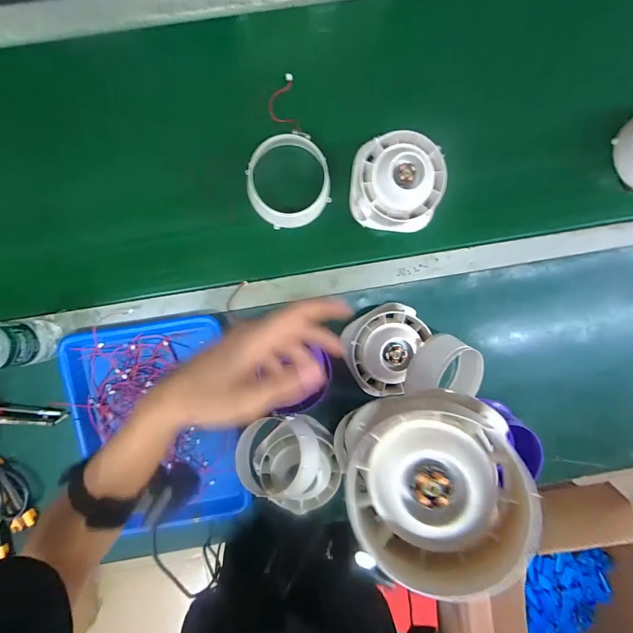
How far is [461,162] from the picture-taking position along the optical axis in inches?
27.65

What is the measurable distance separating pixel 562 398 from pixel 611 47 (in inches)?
22.29

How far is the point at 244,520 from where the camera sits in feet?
1.82

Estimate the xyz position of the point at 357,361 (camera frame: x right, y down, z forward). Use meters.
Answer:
(0.065, 0.074, 0.547)

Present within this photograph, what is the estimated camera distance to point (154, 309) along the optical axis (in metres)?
0.54

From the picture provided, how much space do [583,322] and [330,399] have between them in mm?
453

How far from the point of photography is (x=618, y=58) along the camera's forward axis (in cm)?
58.0

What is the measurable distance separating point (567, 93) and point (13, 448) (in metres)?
1.09

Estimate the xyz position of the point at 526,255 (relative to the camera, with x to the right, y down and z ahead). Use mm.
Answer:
(347, -97, 588)

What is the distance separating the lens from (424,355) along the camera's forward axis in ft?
1.66

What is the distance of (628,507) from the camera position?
100.2 cm

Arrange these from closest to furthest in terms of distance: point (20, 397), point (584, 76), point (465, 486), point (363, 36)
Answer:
point (465, 486), point (20, 397), point (584, 76), point (363, 36)

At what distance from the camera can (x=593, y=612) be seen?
1154mm

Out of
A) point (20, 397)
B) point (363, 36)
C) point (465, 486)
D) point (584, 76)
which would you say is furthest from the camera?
point (363, 36)

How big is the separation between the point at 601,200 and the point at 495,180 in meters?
0.17

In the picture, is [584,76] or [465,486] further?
[584,76]

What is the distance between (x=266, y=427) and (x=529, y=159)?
0.66 metres

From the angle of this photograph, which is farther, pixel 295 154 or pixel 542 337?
pixel 542 337

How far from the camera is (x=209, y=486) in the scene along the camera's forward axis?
55.2cm

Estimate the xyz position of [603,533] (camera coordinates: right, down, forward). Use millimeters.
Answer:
(900, 686, 1052)

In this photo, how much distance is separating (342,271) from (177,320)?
27.8 centimetres

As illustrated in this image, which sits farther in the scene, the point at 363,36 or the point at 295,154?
the point at 363,36

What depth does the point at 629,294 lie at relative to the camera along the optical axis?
1.963ft
